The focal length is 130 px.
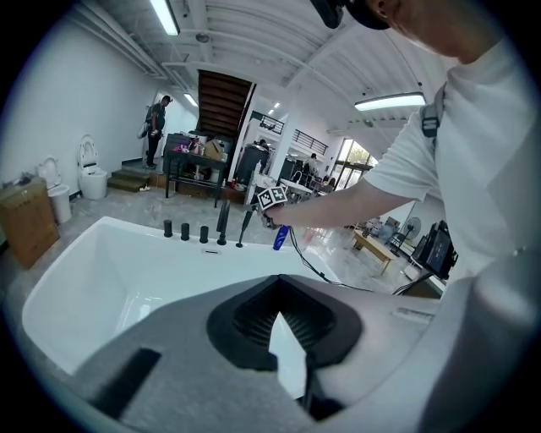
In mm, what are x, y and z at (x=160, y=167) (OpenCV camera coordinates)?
(-2844, -1172, 2468)

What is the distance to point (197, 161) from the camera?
6.249ft

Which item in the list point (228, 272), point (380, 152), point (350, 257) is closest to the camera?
point (228, 272)

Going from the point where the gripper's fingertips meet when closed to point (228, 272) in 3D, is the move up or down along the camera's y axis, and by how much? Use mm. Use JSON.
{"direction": "down", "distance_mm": 231}

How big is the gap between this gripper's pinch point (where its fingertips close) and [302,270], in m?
0.714

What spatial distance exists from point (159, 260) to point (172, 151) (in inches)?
83.84

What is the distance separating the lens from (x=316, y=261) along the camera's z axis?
84.8cm

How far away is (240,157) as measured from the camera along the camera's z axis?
3014 mm

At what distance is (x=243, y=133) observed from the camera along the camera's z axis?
2540mm

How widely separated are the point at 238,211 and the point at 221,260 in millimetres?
2026

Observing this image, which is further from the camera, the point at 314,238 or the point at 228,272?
the point at 314,238

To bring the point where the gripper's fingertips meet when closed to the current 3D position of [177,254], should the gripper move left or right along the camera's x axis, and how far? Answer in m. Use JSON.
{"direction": "left", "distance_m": 0.483}

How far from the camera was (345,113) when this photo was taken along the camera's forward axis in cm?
241.3

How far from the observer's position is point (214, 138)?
306.6cm

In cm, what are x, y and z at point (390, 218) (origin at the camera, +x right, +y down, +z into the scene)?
(502.8, 21.1, 441.5)

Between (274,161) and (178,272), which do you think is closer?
(178,272)

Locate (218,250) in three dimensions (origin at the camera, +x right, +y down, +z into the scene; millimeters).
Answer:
(-306, 205, 660)

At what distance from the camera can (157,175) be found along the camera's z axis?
6.902 ft

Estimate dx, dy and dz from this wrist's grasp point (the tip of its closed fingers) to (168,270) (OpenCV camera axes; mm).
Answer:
(-466, 193, 327)

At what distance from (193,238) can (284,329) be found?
2.064 feet

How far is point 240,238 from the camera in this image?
0.731m

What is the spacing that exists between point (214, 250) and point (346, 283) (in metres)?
1.836

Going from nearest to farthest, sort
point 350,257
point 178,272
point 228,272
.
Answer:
point 178,272, point 228,272, point 350,257

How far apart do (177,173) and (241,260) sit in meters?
2.569

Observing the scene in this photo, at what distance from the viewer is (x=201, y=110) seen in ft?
9.435

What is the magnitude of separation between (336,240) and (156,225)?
3.455 m

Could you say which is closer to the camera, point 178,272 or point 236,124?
point 178,272
